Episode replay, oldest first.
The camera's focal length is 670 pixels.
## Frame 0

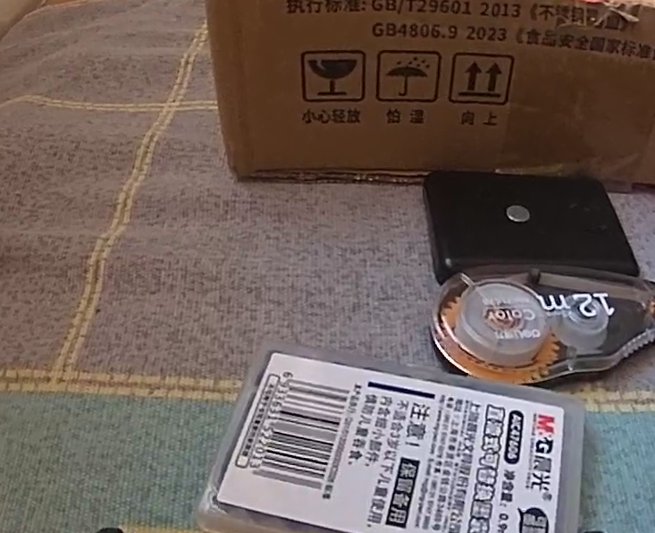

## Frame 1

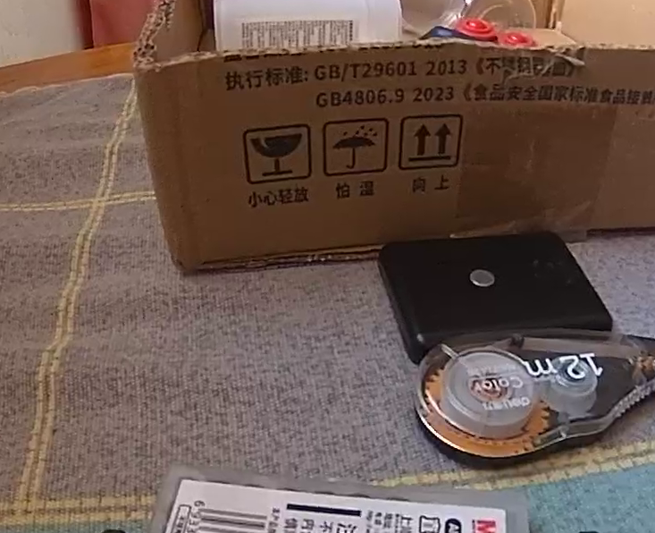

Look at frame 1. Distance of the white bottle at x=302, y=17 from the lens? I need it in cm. 28.4 cm
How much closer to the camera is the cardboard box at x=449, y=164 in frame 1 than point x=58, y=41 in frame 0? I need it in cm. 12.2 cm
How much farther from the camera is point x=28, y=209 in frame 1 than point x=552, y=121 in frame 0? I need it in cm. 4.2 cm
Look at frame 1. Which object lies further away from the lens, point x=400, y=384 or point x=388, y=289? Point x=388, y=289
